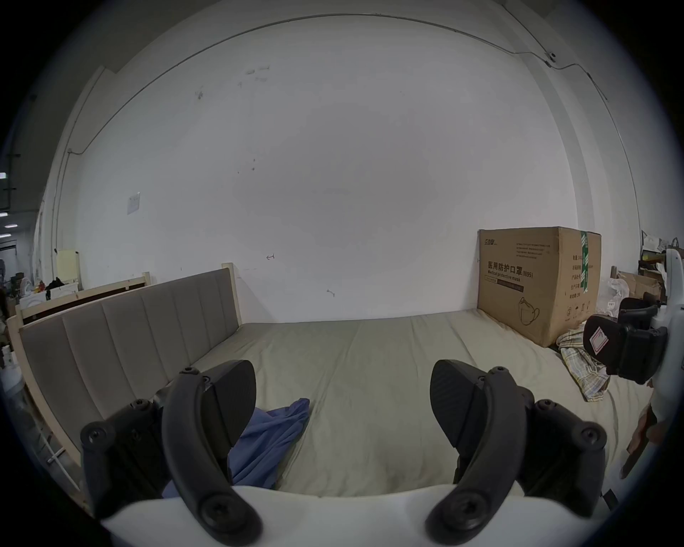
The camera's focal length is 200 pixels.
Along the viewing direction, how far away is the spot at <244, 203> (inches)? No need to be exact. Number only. 42
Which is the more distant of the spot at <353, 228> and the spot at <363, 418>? spot at <353, 228>
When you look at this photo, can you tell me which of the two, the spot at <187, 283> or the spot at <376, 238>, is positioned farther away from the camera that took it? spot at <376, 238>
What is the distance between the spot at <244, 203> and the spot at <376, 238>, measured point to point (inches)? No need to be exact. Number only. 31
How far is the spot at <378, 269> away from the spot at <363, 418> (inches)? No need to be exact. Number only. 31
